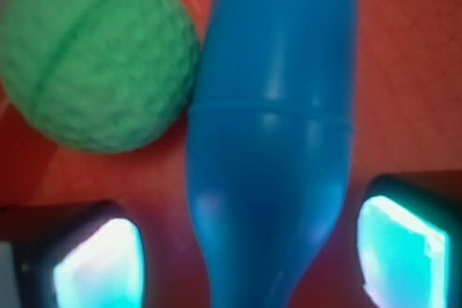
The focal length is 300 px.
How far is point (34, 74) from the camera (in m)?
0.051
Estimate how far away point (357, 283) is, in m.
0.077
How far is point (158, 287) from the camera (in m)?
0.078
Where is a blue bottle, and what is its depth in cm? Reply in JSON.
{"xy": [269, 145], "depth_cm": 5.2}
